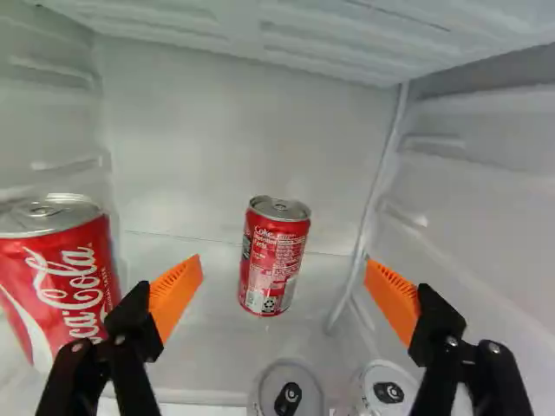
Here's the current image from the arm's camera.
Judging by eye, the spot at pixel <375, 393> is 167 millimetres from the camera.
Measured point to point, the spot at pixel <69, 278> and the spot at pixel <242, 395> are 273 millimetres apart.
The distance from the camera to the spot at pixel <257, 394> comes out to 153 millimetres.
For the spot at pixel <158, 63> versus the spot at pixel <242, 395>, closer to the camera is the spot at pixel <158, 63>.
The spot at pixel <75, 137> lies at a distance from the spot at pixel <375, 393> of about 380 millimetres.
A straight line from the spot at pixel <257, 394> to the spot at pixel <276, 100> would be 294 millimetres long.
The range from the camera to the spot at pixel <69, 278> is 103 millimetres.
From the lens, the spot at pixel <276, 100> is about 253 millimetres away.
